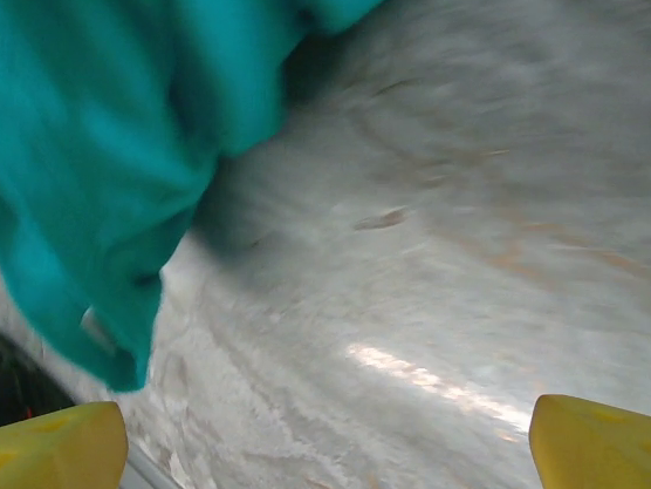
[request] More than 9cm between the camera and point <434, 238>? Write 1 for yes and 0 for no.
[reply] 1
[request] does the small white tag at <94, 326> sit further than 7.9cm away from the lens
Write 1 for yes and 0 for no.
[reply] 1
[request] So how far is the small white tag at <94, 326> from point <583, 442> in cm? Round it. Just the number.
[reply] 17
[request] point <648, 381> vs point <413, 429>, which is further away
[reply] point <413, 429>
[request] Check whether point <24, 272> lies at a greater depth than point <312, 38>. Write 1 for yes and 0 for no.
[reply] 0
[request] Would you say point <583, 442> lies more than 11cm from where the camera is? Write 1 for yes and 0 for no.
[reply] 0
[request] How far into the scene is point <566, 48>, counting from the camera in cm? Round it. Just the number.
[reply] 14
